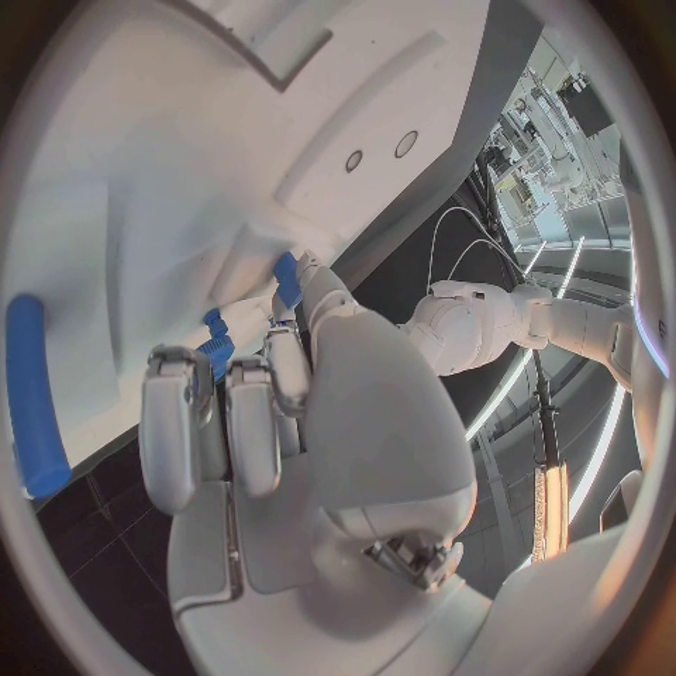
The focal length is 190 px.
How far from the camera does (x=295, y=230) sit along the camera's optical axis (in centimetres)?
12.2

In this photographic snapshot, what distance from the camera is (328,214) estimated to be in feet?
0.413

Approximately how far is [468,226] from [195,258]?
76.2 centimetres

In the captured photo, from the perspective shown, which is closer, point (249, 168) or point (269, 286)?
point (249, 168)

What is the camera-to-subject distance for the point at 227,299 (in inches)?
4.65

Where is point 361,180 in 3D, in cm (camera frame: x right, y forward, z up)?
(2.1, 11.5, 8.8)

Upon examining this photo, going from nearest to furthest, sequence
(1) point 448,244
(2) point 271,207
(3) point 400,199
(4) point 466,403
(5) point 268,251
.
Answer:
(2) point 271,207 < (5) point 268,251 < (3) point 400,199 < (1) point 448,244 < (4) point 466,403

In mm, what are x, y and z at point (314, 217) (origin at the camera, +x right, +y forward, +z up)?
(-11, 116, 64)

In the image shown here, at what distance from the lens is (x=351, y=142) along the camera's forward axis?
0.253 feet

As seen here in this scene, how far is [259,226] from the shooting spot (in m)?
0.095

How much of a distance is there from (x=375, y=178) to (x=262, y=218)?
0.294ft

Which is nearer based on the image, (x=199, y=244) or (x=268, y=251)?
(x=199, y=244)

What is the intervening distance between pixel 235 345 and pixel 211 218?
178 millimetres

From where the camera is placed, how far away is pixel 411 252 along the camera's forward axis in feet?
1.966

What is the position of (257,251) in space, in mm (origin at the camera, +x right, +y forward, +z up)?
(-46, 108, 43)

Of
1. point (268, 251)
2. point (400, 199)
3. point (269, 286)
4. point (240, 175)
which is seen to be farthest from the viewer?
point (400, 199)

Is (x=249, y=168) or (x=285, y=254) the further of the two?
(x=285, y=254)

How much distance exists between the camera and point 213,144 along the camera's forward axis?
0.044 metres

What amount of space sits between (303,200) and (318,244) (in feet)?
0.221

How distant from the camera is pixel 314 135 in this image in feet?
0.229

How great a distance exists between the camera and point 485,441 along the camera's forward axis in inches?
77.99

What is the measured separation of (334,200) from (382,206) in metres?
0.097

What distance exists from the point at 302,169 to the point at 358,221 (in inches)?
4.28
